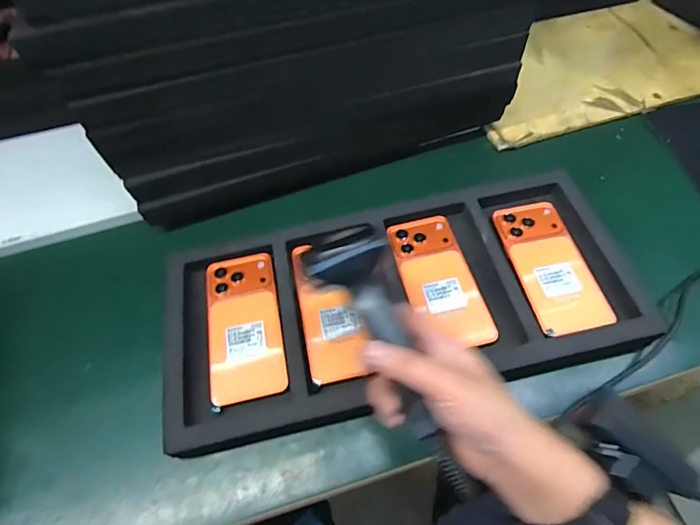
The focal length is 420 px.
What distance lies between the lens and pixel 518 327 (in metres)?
0.425

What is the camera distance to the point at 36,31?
0.366 metres

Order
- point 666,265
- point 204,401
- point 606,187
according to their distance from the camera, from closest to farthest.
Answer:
point 204,401, point 666,265, point 606,187

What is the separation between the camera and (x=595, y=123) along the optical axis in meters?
0.592

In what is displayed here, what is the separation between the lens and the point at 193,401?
1.334ft

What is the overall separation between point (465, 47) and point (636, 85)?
1.131ft

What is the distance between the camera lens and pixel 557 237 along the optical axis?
48.2 centimetres

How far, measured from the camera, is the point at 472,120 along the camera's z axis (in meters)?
0.558

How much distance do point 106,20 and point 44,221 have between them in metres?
0.480

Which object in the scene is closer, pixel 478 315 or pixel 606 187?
pixel 478 315

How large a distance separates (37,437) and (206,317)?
1.033 ft

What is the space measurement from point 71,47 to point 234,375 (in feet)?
1.131

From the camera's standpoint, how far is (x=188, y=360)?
0.426 meters

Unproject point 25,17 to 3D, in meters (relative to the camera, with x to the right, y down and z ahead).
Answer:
(-0.278, -0.210, 0.362)

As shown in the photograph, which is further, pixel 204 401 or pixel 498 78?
pixel 498 78

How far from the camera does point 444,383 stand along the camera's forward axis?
26.4 cm

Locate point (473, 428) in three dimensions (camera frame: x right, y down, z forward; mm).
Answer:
(76, 102, 259)

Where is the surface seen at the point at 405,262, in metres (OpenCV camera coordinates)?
(0.063, 0.000, 0.479)

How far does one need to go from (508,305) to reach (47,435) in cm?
60.5

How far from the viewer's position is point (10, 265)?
0.540 meters

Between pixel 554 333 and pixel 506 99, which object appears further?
pixel 506 99

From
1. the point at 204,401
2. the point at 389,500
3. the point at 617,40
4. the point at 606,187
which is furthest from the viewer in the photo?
the point at 389,500

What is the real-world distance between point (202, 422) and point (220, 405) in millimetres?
21
